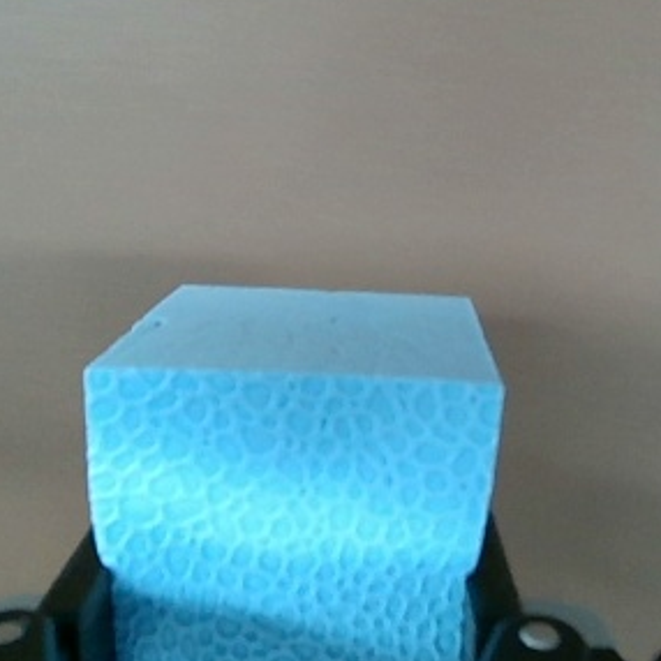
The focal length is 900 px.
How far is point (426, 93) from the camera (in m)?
0.250
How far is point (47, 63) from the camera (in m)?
0.244
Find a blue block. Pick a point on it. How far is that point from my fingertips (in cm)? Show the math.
Where the fingertips would meet: at (302, 553), depth: about 16.4 cm
Blue block: at (296, 442), depth: about 12.7 cm
Forward = object depth - fingertip depth = 12.7 - 16.4 = -3.7 cm
Right of the fingertips: about 0.2 cm
Down from the fingertips: about -2.9 cm
Distance = sqrt(forward^2 + right^2 + down^2) = sqrt((-3.7)^2 + 0.2^2 + (-2.9)^2) = 4.7 cm
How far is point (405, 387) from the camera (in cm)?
12.5
